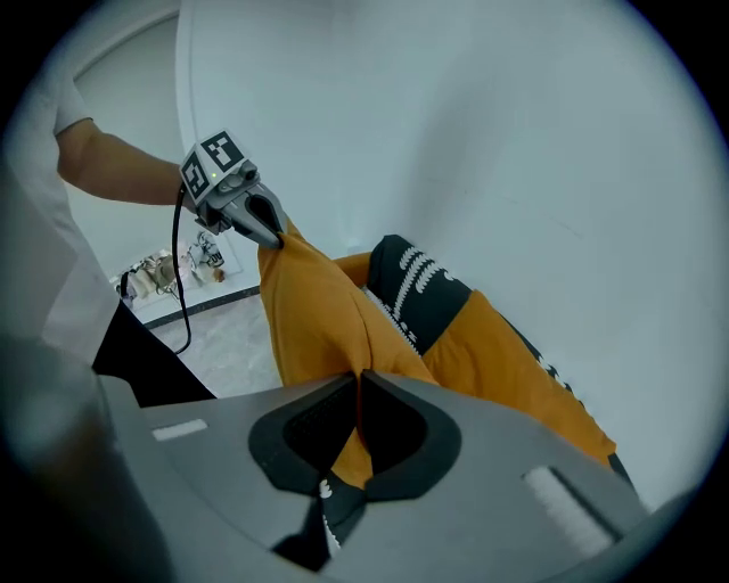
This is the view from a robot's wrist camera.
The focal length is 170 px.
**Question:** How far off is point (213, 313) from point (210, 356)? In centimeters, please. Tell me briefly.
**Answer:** Roughly 46.6 cm.

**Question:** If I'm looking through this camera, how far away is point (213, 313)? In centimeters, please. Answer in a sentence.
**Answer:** It's roughly 127.5 cm from the lens.

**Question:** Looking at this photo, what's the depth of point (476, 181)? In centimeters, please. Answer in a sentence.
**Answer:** The camera is 39.0 cm from point (476, 181).

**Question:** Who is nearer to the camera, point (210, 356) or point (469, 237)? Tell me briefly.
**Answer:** Point (469, 237), by the look of it.

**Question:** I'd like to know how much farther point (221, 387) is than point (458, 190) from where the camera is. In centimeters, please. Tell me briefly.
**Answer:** Roughly 39.1 cm farther from the camera.

